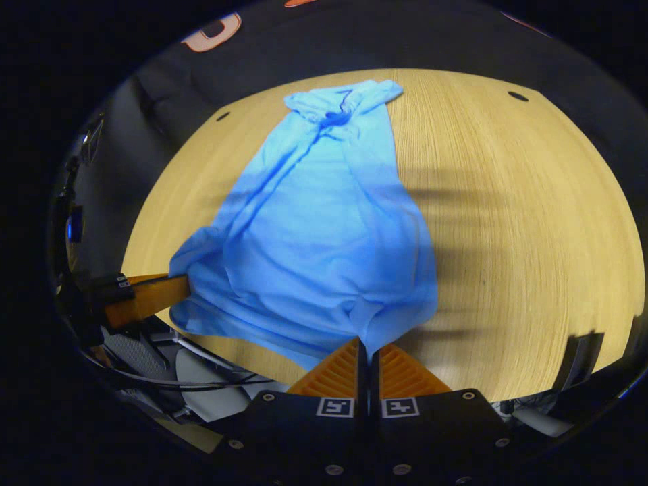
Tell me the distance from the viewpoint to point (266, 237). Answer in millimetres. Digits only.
217
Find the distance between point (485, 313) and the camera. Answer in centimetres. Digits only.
12.6
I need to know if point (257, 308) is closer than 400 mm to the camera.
Yep
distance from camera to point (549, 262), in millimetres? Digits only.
115
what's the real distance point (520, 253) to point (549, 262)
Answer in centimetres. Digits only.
3.7
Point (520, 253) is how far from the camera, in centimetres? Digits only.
13.1
